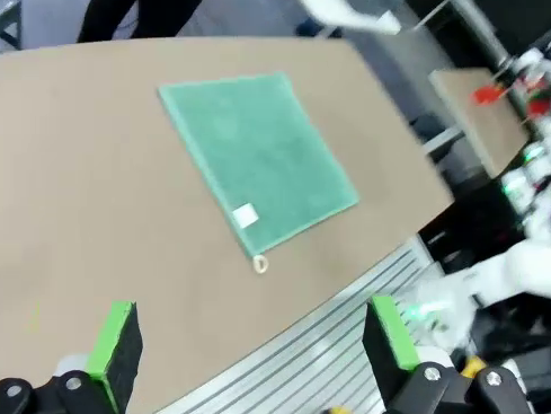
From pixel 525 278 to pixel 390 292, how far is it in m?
0.350

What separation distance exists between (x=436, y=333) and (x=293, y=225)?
56.8 cm

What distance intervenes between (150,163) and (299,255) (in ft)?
0.978

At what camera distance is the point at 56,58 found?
589 mm

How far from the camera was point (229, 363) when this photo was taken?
0.554m

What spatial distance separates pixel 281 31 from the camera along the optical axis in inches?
104.19

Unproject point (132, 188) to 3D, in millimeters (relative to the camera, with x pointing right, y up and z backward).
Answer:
(-213, 26, -583)

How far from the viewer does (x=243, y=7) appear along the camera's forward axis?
8.258ft

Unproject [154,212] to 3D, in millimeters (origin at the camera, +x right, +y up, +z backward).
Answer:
(-179, -9, -590)

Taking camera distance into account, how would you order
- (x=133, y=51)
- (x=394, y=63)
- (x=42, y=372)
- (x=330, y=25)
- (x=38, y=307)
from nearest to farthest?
(x=42, y=372), (x=38, y=307), (x=133, y=51), (x=330, y=25), (x=394, y=63)

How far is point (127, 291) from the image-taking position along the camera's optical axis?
0.515 metres

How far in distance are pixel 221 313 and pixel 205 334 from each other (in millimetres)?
42

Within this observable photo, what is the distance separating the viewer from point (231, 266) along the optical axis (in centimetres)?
62.7

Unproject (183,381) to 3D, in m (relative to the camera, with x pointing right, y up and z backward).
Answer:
(-0.121, -0.234, -0.504)

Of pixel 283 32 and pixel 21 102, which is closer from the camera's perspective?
pixel 21 102

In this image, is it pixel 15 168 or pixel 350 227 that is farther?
pixel 350 227

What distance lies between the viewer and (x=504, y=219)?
1.827 metres

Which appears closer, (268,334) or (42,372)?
(42,372)

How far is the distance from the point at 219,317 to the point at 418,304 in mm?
652

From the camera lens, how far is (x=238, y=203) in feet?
2.254

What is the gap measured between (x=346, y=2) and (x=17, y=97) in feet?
4.175

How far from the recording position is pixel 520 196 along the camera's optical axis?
6.013 feet

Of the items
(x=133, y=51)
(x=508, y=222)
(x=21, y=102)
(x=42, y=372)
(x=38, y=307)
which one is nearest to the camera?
(x=42, y=372)
